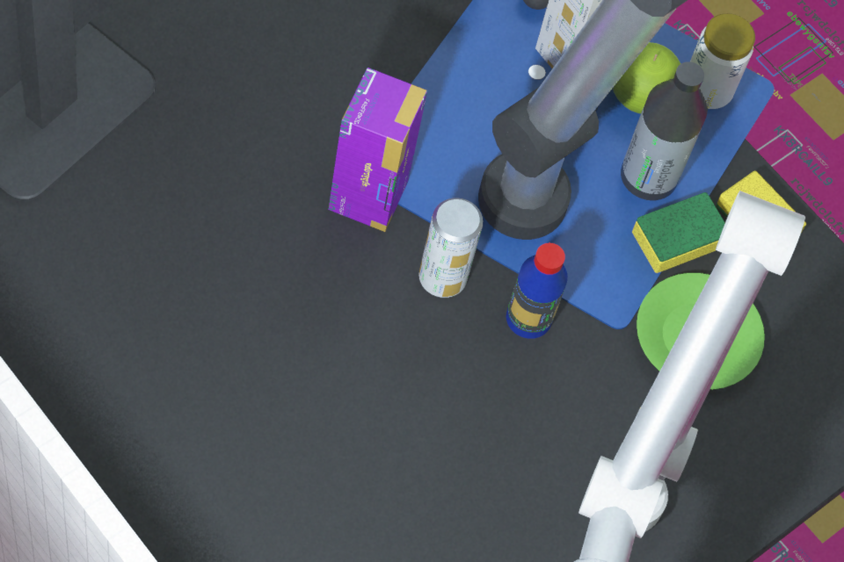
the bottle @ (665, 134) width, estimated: 0.2 feet
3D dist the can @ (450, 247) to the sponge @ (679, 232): 0.9 feet
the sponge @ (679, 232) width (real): 0.2 feet
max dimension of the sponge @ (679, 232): 0.3 feet
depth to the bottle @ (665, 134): 7.6 feet
